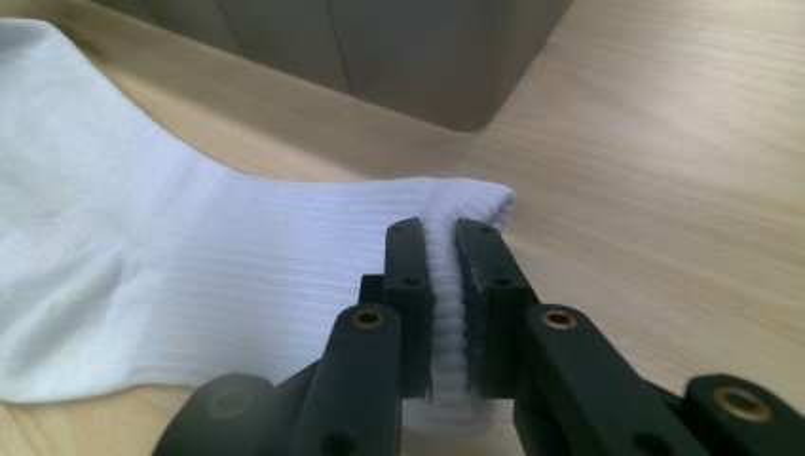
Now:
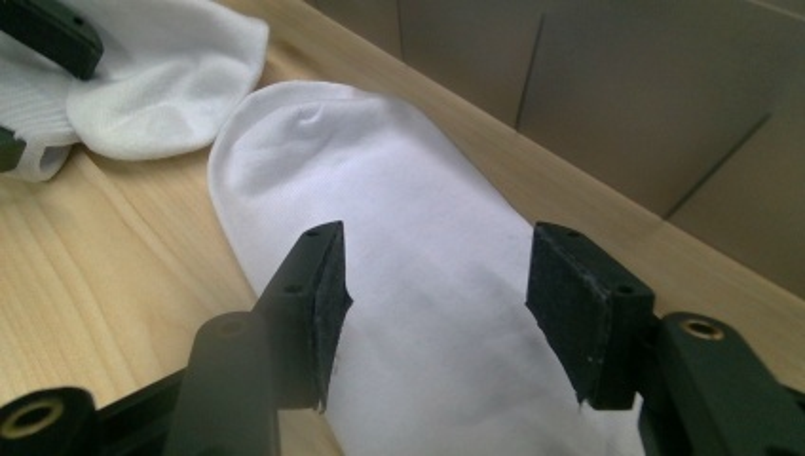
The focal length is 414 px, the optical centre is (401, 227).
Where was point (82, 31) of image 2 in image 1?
moved
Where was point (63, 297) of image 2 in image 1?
out of view
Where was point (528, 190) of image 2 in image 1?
[256, 101]
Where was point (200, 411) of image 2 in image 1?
on the gripper
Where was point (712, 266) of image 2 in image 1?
[388, 121]
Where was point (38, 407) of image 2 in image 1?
on the gripper
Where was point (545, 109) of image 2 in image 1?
[248, 32]
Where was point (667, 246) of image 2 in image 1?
[356, 115]
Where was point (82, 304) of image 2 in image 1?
out of view
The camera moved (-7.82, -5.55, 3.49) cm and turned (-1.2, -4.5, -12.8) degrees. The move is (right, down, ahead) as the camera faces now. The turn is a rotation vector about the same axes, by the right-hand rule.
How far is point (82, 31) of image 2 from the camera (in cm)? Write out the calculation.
In image 1: it moved, so can't triangulate
Estimated depth ~ 14.8 cm
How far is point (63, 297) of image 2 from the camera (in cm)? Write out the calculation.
In image 1: out of view, so can't triangulate
Estimated depth ~ 12.9 cm
